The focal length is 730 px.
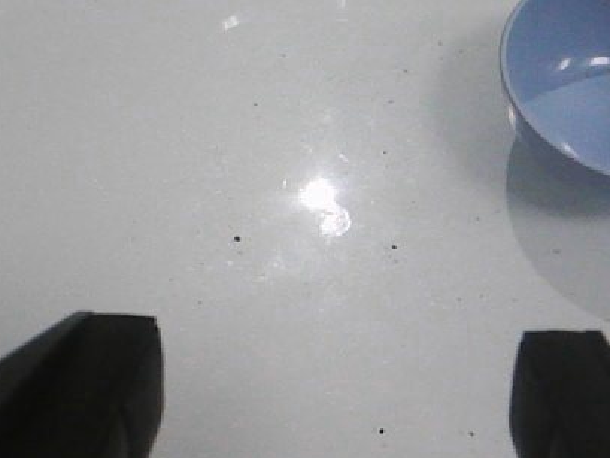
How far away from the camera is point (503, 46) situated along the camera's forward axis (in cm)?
33.9

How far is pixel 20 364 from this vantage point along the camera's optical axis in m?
0.094

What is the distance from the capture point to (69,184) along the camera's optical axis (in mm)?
392

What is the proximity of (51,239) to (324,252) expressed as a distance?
0.451ft

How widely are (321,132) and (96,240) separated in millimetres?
128

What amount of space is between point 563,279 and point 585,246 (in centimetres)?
2.2

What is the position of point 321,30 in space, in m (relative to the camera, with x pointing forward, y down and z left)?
(0.428, -0.117, -0.010)

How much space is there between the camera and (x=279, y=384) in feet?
1.080

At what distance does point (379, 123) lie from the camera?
1.287ft

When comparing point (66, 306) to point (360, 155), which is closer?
point (66, 306)

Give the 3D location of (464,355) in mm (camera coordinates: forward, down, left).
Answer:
(327, 57, -72)

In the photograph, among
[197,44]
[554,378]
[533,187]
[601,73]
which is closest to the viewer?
[554,378]

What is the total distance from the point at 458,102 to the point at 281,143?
3.93 inches

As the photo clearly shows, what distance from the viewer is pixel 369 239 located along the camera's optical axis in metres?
0.360

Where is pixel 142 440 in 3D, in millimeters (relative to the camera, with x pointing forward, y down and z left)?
(104, 29, 22)

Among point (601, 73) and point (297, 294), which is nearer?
point (297, 294)

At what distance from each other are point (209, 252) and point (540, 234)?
0.534 feet

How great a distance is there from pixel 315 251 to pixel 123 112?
140 mm

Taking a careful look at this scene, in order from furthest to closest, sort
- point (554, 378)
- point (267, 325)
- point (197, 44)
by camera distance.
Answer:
point (197, 44)
point (267, 325)
point (554, 378)

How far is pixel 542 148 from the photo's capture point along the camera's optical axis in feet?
1.057

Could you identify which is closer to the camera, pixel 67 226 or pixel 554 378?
pixel 554 378

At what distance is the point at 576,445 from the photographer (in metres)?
0.084

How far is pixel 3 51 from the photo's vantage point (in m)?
0.442
